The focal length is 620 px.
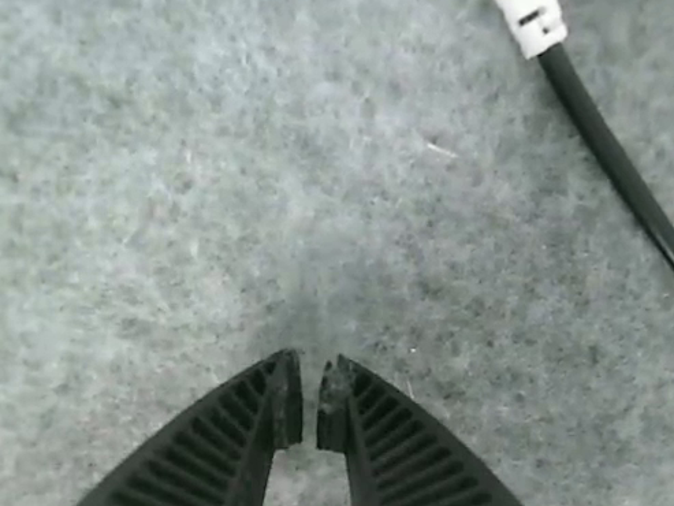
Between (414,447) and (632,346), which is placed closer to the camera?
(414,447)

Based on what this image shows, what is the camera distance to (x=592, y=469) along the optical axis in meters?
0.140

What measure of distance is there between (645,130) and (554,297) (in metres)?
0.041

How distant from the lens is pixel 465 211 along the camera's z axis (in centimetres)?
13.0

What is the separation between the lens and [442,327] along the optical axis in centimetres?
13.2

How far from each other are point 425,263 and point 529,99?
40mm

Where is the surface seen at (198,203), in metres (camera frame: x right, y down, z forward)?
(-0.027, -0.010, 0.122)

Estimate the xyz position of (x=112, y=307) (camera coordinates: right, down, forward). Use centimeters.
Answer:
(-4.4, 1.1, 12.2)

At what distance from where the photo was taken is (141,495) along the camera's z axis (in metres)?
0.084

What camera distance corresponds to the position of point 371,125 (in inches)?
4.95

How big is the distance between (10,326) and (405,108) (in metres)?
0.089

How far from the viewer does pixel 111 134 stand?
119mm

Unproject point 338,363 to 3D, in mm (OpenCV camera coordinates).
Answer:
(0, 22, 125)

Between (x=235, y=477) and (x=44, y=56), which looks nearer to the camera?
(x=235, y=477)

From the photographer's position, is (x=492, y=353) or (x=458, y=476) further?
(x=492, y=353)

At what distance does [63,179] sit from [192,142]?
0.99 inches

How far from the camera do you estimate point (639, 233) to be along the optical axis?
13.6 centimetres

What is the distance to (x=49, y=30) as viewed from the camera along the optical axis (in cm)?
11.6

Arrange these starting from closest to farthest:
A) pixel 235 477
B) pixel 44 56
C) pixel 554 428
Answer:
pixel 235 477
pixel 44 56
pixel 554 428

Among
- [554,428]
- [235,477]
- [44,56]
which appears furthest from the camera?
[554,428]

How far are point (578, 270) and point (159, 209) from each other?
0.089m

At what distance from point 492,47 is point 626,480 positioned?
10.1 centimetres

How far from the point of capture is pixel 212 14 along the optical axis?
119mm
